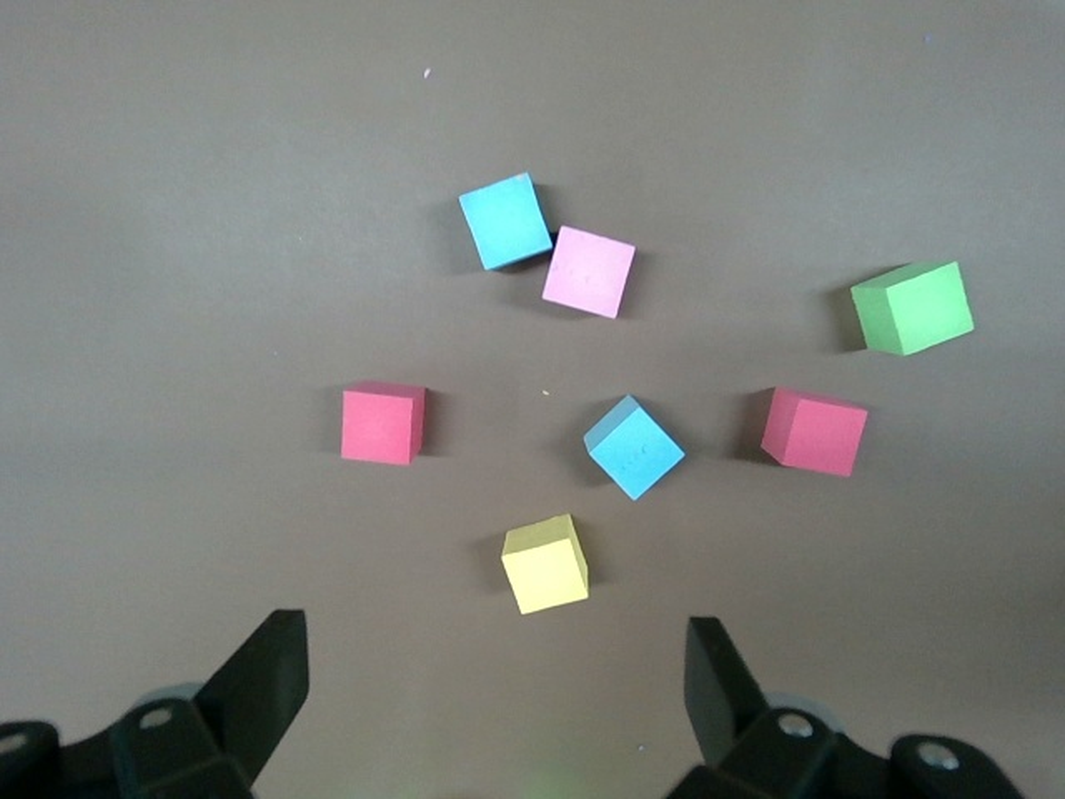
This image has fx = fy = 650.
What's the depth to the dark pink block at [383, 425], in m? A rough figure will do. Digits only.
0.55
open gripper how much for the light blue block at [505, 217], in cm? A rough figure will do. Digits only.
6
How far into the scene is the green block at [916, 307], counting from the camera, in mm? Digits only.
523
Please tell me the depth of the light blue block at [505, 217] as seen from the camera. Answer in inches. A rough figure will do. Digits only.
20
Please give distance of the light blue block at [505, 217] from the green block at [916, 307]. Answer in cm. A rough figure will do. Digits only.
34
